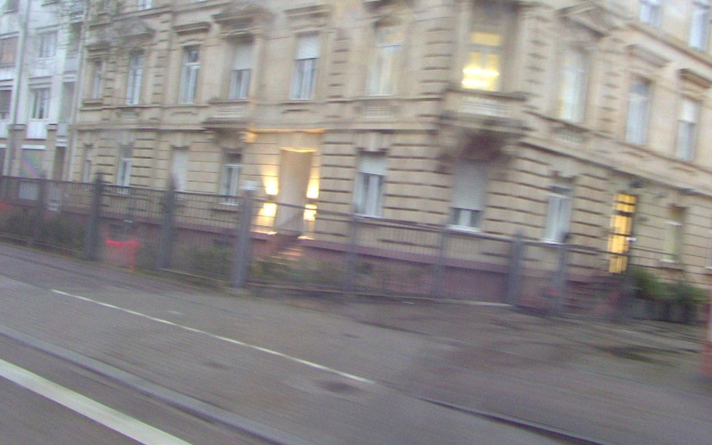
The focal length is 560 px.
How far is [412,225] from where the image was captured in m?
13.9

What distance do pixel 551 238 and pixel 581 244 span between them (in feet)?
3.48

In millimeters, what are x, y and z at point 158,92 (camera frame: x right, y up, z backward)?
(-7943, 5017, -23293)

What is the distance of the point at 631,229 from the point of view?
61.6 feet

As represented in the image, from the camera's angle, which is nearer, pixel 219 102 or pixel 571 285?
pixel 571 285

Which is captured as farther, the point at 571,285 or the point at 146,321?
the point at 571,285

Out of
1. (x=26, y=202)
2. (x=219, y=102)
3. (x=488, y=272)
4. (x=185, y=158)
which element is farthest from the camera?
(x=185, y=158)

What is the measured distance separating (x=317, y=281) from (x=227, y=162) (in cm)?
1012

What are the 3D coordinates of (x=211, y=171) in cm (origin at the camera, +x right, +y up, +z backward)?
(-539, 182, -2143)

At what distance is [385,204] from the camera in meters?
16.7

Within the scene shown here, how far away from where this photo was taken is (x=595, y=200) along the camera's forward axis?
1734 cm

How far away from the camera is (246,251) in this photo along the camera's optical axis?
1178 centimetres

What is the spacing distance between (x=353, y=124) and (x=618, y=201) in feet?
29.9

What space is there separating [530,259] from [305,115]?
28.3ft

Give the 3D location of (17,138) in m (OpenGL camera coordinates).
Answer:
(-17.22, 4.09, -29.77)

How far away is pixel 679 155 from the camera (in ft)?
64.2

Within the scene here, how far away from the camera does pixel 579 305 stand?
46.3ft

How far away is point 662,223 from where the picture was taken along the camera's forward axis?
19260mm

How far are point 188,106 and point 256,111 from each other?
12.2 ft

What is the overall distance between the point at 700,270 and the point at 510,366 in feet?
55.8

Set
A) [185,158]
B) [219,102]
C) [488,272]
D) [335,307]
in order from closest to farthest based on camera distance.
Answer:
[335,307] < [488,272] < [219,102] < [185,158]

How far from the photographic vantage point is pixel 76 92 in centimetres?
2718

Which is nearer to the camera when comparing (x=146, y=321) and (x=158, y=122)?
(x=146, y=321)
